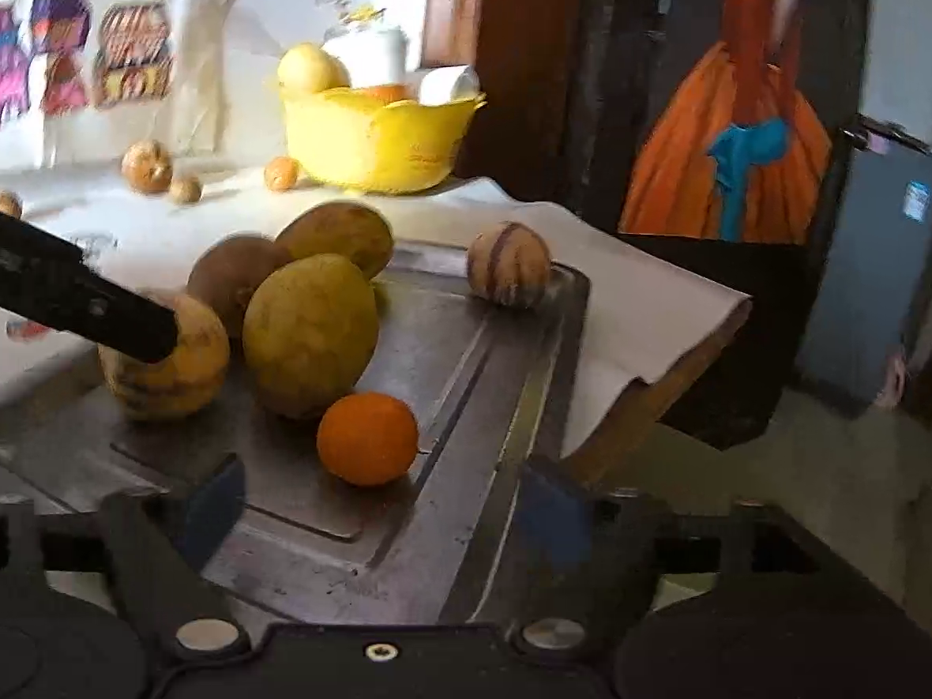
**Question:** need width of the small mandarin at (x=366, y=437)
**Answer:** approx. 3.3 cm

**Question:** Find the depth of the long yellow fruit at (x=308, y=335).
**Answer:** approx. 21.2 cm

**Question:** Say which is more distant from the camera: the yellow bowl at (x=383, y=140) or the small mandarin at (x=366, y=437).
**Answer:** the yellow bowl

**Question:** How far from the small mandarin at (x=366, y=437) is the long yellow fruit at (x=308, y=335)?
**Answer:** approx. 4.8 cm

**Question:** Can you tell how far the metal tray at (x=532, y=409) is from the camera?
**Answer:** approx. 22.0 cm

